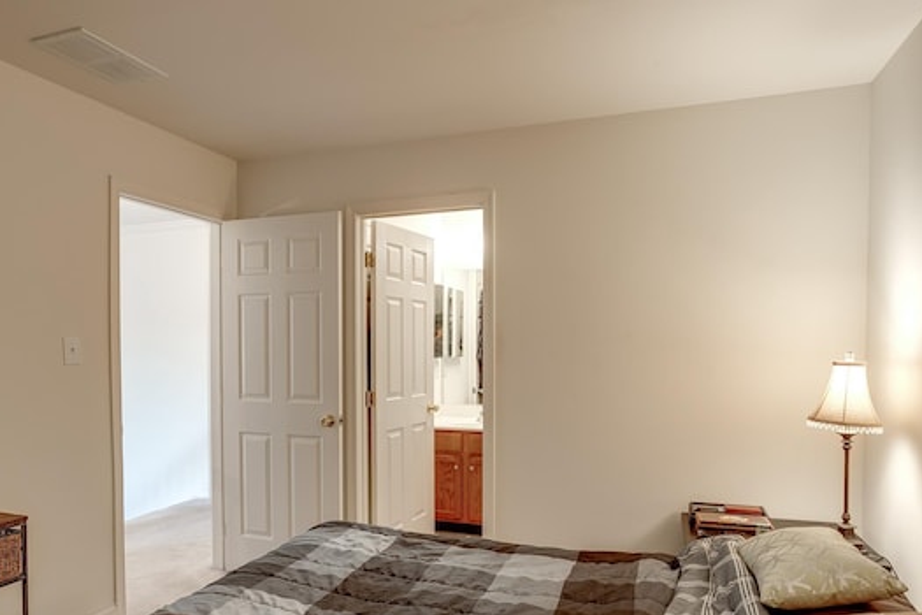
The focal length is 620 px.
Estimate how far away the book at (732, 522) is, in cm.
252.3
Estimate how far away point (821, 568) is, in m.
1.461
